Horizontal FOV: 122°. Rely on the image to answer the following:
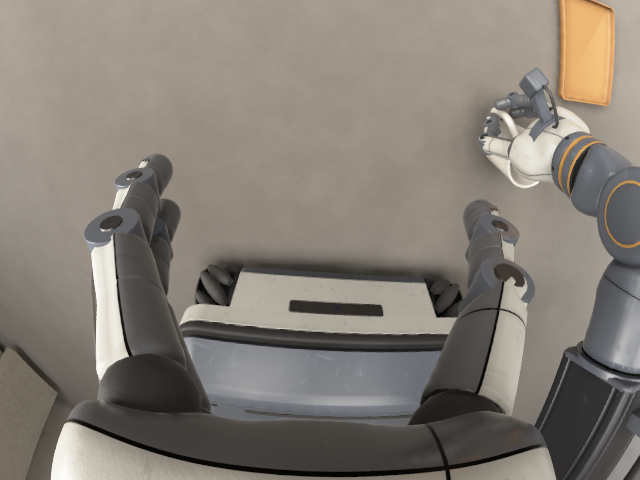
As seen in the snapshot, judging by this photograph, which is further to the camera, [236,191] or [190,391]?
[236,191]

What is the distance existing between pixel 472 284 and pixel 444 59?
1.212ft

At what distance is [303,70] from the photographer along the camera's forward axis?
34.6cm

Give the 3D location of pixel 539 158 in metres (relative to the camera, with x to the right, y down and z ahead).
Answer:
(0.195, -0.072, 0.209)

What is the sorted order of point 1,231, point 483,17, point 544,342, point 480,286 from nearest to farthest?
point 480,286
point 483,17
point 1,231
point 544,342

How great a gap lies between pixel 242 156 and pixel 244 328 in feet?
0.806

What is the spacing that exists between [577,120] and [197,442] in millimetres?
334

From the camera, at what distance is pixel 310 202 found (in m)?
0.465

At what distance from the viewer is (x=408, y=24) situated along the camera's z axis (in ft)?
0.990

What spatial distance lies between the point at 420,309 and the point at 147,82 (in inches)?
21.14

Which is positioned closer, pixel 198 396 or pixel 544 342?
pixel 198 396

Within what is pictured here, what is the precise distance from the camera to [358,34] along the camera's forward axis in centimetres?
31.5

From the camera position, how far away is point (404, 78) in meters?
0.347

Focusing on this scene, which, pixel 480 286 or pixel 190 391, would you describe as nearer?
pixel 190 391

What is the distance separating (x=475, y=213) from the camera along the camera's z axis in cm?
11.8

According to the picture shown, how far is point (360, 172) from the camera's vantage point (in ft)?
1.420

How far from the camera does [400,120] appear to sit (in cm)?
38.3

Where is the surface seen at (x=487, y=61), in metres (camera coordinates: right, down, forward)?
(0.233, -0.248, 0.319)

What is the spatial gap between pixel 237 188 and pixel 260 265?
16.0cm

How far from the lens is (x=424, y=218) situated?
0.477 meters

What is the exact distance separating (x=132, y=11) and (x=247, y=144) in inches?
10.95

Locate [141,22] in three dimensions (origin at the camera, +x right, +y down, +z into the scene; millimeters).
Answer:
(-250, -305, 288)

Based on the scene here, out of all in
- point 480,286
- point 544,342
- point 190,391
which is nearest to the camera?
point 190,391
